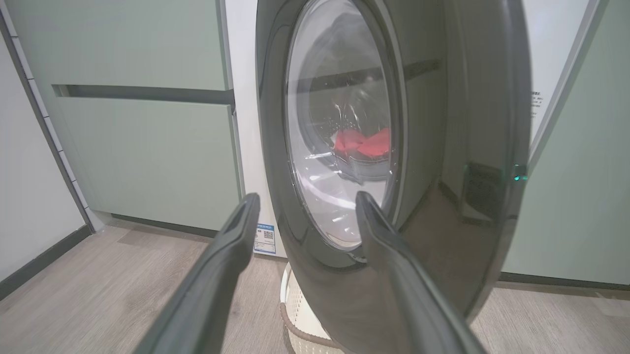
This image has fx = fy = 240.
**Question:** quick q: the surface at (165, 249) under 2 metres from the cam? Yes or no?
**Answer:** yes

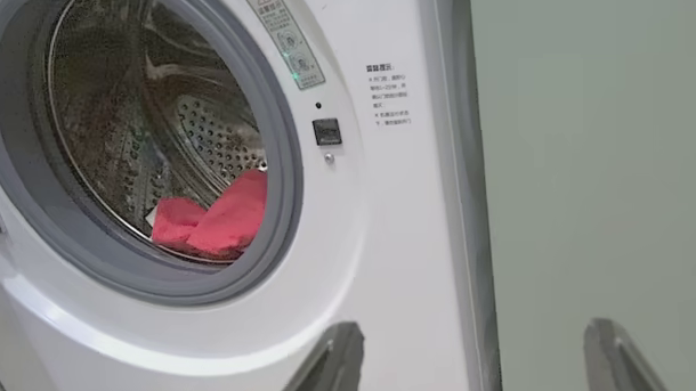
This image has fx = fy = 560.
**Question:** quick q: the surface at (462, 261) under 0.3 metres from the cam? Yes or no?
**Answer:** no

